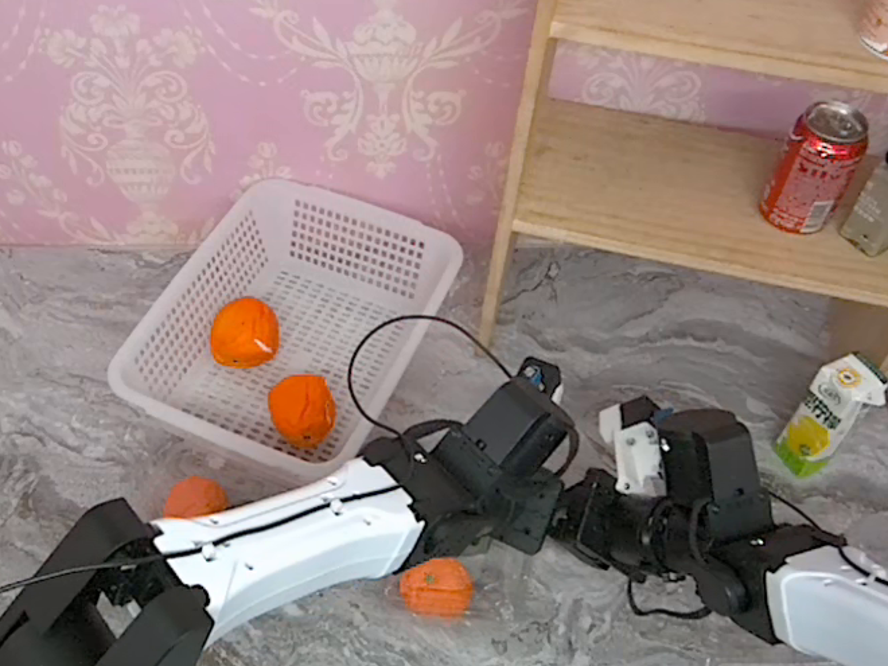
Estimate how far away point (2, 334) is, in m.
1.152
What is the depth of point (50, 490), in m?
1.023
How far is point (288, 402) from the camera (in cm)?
100.8
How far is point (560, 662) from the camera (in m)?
0.908
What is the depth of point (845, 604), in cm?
58.8
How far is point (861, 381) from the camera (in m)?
0.932
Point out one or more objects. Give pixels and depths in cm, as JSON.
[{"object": "glass spice jar", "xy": [885, 210], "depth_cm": 89.0}, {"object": "white plastic basket", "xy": [350, 283], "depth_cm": 118.6}, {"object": "green white juice carton", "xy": [807, 444], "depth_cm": 98.9}, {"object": "wooden shelf", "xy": [669, 189], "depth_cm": 99.4}, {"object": "red soda can", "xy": [806, 186], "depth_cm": 89.8}]
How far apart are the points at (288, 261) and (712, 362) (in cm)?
50.2
